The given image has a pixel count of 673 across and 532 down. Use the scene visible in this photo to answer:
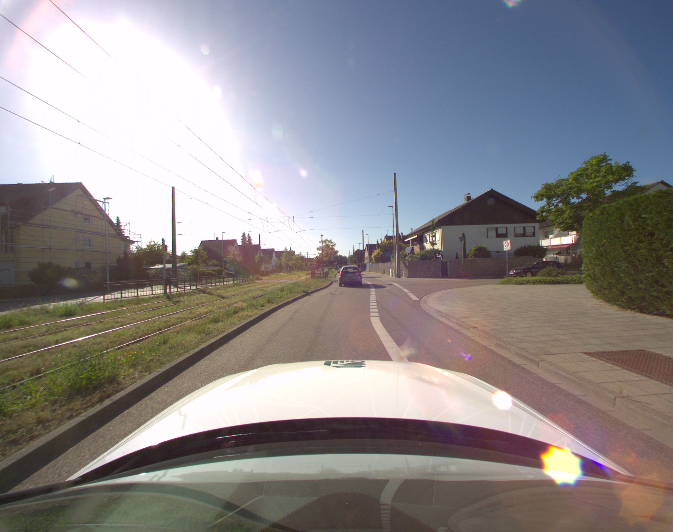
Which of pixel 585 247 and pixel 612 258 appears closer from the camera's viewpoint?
pixel 612 258

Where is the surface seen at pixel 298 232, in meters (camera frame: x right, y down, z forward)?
(-4.91, -3.71, 29.18)

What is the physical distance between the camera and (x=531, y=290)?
38.3ft

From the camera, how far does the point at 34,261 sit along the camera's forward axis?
947 inches

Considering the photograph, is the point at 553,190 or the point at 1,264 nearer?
the point at 553,190

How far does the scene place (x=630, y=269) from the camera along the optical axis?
5.85 m

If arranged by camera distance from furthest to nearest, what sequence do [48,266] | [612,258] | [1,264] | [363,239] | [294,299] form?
[363,239], [1,264], [48,266], [294,299], [612,258]

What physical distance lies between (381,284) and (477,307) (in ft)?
35.9

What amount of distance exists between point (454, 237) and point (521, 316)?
82.2ft

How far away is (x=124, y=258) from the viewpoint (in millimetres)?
31061

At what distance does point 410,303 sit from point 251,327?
610 centimetres

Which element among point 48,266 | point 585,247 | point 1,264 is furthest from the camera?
point 1,264

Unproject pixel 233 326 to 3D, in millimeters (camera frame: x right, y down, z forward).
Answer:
(-2609, 1495, 6115)

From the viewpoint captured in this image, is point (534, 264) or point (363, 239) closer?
point (534, 264)

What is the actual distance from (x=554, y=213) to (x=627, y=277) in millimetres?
9967

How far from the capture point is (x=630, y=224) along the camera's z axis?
576 cm

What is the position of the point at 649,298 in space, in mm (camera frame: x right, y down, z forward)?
(6739, 732, 5500)

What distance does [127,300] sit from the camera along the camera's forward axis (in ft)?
43.7

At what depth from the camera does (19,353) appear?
473cm

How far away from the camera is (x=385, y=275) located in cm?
3671

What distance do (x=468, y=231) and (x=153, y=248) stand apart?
6165 cm

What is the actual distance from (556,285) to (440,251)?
16.1 meters

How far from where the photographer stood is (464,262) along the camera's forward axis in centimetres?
2480
